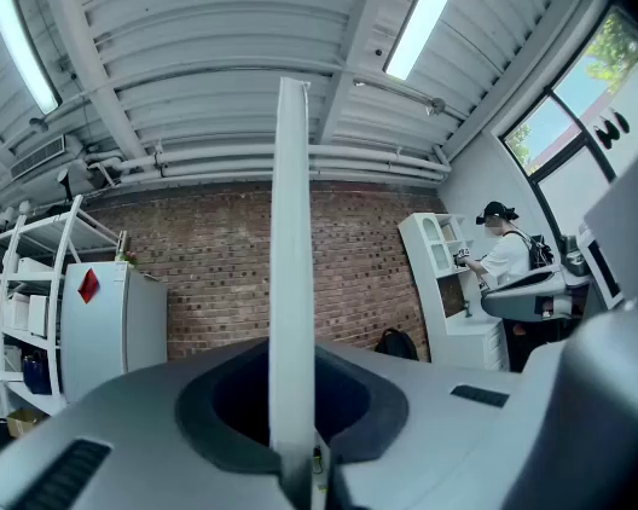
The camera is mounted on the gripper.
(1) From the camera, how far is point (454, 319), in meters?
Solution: roughly 1.737 meters
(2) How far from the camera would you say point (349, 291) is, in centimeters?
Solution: roughly 162.5 centimeters
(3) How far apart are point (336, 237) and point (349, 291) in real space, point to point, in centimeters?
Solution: roughly 52.8 centimeters
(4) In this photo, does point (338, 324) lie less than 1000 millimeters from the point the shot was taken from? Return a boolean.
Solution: false
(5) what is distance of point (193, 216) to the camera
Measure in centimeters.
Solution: roughly 141.5 centimeters
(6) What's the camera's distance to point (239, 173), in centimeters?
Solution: roughly 150.3 centimeters
